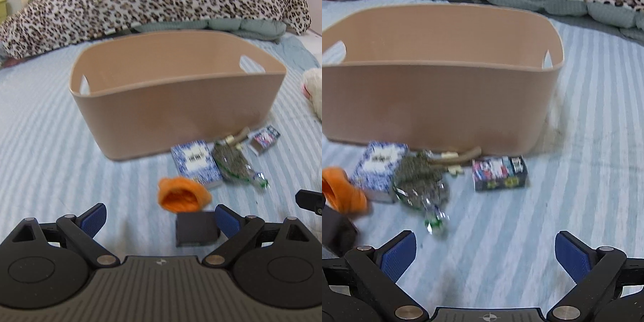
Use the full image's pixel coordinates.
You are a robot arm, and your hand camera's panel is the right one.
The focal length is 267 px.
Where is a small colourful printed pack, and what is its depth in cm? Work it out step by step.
Location: (500, 173)
Opposite edges: (473, 175), (527, 170)
Size in the image = √((527 - 473)² + (175 - 170)²) = 54 px
Actual size ≈ 5.2 cm
Distance from the camera = focal length · actual size / size in the image = 267 · 5.2 / 54 = 25.7 cm
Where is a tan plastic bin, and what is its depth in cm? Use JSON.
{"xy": [427, 102], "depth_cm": 23.1}
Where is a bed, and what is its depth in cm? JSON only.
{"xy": [616, 144], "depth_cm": 31.8}
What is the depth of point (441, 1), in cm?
64.7
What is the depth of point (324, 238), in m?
0.192
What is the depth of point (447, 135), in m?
0.265
